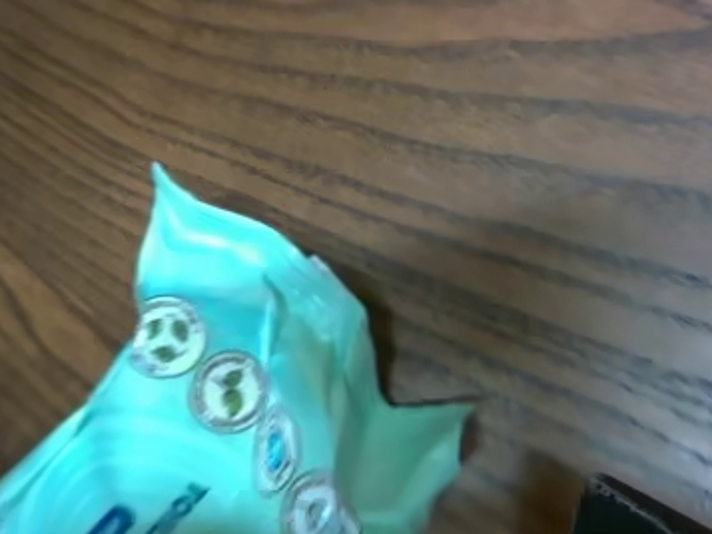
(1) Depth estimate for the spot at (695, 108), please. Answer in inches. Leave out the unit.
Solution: 5.2
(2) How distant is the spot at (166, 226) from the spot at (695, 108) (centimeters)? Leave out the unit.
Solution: 10.3
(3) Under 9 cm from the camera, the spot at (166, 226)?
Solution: No.
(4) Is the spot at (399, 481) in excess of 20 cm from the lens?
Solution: No.
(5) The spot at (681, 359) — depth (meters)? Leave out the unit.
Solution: 0.124
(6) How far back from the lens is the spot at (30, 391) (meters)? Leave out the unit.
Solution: 0.155
